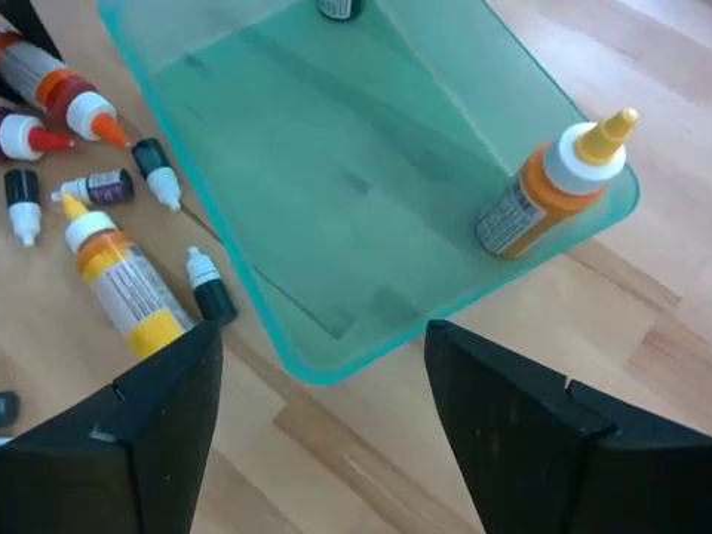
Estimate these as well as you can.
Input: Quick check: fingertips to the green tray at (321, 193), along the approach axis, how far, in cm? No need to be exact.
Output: 20
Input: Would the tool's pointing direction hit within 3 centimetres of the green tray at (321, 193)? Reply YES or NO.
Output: YES.
